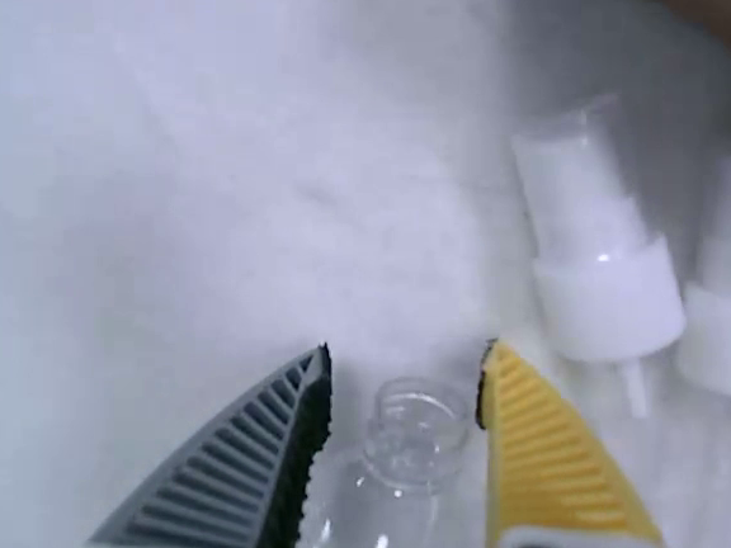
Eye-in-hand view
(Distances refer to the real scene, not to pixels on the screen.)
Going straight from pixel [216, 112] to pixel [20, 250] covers 6.2 cm.
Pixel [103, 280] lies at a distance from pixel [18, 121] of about 4.0 cm.
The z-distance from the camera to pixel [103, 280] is 14.2 cm.
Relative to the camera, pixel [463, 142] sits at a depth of 12.0 cm.
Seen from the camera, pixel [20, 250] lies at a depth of 14.1 cm.
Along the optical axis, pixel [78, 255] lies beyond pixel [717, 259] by 2.7 cm.
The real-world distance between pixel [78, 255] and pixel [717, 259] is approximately 14.1 cm.
